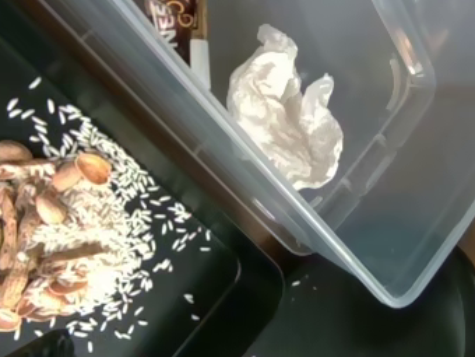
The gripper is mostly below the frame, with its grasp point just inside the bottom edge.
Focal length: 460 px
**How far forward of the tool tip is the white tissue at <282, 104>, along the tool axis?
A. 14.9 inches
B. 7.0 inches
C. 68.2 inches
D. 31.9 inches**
B.

